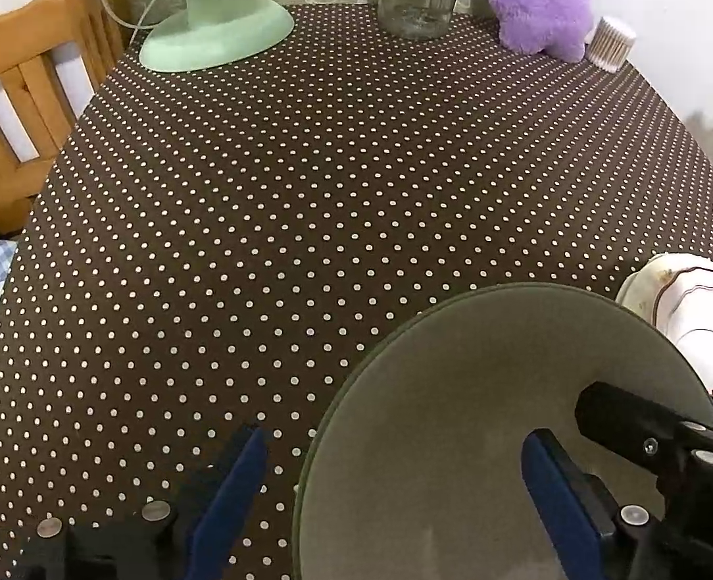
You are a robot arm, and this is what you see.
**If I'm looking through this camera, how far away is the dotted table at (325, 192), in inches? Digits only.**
9.9

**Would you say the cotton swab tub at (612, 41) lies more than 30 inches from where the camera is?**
No.

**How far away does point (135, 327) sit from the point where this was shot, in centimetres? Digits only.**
19.8

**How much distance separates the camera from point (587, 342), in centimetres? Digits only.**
10.5

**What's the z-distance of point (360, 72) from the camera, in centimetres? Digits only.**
32.9

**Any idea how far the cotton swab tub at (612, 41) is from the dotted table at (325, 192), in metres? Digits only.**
0.452

